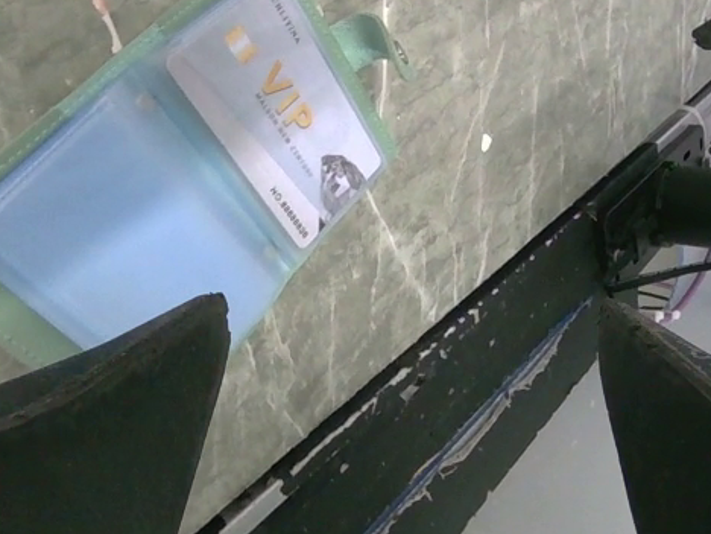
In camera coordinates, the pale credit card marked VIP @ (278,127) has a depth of 24.3 cm.
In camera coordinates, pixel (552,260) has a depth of 41.1 cm.
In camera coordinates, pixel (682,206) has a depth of 46.4 cm.
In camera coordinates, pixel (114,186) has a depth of 20.8 cm.
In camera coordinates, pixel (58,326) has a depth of 20.9 cm.
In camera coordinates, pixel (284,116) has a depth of 24.4 cm.
